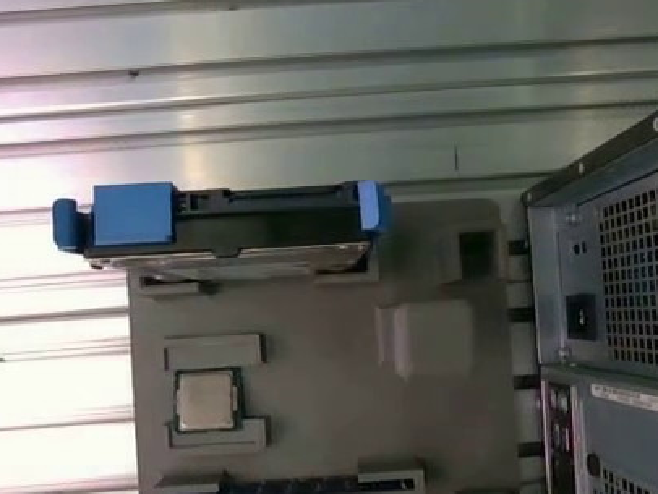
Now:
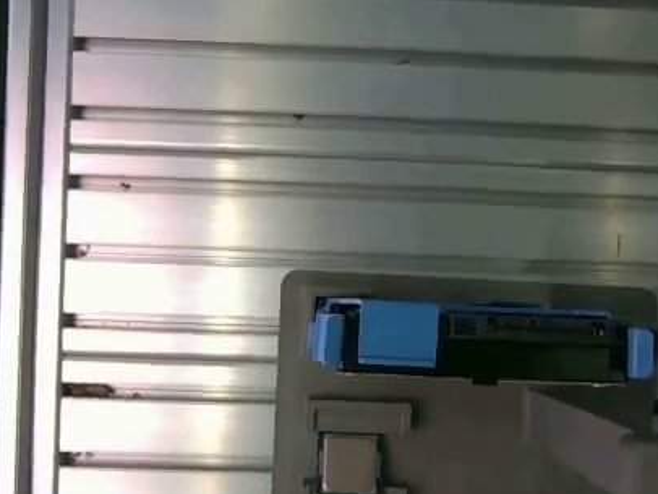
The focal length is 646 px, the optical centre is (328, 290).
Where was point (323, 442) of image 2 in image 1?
[179, 382]
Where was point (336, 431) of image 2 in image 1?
[190, 369]
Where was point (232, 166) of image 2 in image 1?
[74, 125]
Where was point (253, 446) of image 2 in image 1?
[117, 396]
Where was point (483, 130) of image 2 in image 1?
[312, 65]
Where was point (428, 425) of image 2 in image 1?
[282, 354]
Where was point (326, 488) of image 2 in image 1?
[184, 426]
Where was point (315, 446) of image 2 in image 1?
[172, 386]
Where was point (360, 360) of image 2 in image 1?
[96, 242]
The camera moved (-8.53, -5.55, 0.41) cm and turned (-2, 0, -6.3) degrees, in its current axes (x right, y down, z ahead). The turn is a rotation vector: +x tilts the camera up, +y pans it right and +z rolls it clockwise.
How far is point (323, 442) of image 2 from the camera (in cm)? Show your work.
Match in image 1: (179, 382)
Lens distortion: small
Without the rotation = (179, 382) rotated by (2, 0, 6.3) degrees = (172, 342)
Parallax in x = 172 − 323 = -151 px
Pixels from centre = 172 − 328 = -156 px
Depth = (focal length × move right − pixels from centre × move ahead) / parallax = (646 × (-8.53) − (-156) × 0.41) / (-151) = (-5510.38 − (-63.96)) / (-151) = -5446.42 / (-151) = 36.1 cm
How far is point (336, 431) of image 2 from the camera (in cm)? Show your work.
Match in image 1: (190, 369)
Lens distortion: small
Without the rotation = (190, 369) rotated by (2, 0, 6.3) degrees = (184, 331)
Parallax in x = 184 − 336 = -152 px
Pixels from centre = 184 − 328 = -144 px
Depth = (focal length × move right − pixels from centre × move ahead) / parallax = (646 × (-8.53) − (-144) × 0.41) / (-152) = (-5510.38 − (-59.04)) / (-152) = -5451.34 / (-152) = 35.9 cm
